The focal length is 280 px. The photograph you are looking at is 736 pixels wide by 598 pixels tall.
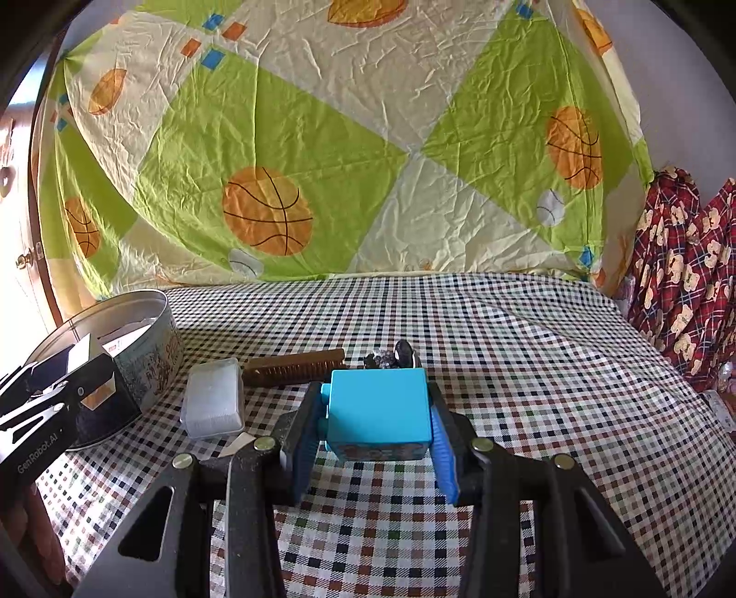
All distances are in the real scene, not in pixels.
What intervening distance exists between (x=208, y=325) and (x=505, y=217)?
19.57 inches

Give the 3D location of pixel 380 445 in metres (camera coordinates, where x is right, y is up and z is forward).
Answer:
(0.003, -0.045, 0.091)

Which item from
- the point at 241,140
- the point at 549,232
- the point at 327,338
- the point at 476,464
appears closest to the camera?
the point at 476,464

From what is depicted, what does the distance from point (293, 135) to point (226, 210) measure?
0.549ft

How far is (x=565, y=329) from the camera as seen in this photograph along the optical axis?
313 mm

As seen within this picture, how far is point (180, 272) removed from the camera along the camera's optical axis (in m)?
0.478

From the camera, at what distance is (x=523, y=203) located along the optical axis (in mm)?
401

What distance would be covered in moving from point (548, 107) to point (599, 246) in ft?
0.890

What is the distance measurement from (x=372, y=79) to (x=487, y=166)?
228 millimetres

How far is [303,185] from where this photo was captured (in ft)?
1.299

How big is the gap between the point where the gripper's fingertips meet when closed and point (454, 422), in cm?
5.2

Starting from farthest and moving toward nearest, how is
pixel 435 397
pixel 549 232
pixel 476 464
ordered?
pixel 549 232, pixel 435 397, pixel 476 464

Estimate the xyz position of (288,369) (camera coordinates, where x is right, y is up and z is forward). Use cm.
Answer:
(-7.4, -4.7, 24.4)

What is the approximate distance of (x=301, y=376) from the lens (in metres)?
0.249

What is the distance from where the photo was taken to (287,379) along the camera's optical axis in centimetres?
24.7

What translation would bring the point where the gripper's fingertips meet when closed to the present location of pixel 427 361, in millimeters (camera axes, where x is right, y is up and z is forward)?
(55, -8, 149)

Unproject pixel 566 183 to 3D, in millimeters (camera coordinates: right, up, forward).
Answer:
(344, 234, 369)

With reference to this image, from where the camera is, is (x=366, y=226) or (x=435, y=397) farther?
(x=366, y=226)

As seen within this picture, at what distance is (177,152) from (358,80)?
32.6cm

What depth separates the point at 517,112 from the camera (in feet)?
1.070

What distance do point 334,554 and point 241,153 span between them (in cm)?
49.8

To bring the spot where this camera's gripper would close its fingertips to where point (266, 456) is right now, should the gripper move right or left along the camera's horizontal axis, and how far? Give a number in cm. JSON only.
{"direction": "left", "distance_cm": 3.0}

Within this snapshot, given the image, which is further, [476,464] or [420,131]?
[420,131]

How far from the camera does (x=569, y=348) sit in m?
0.272

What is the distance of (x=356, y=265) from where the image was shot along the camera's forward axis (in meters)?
0.478

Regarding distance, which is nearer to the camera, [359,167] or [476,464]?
[476,464]

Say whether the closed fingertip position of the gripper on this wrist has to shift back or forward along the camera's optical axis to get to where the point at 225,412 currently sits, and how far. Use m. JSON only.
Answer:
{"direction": "forward", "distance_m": 0.061}
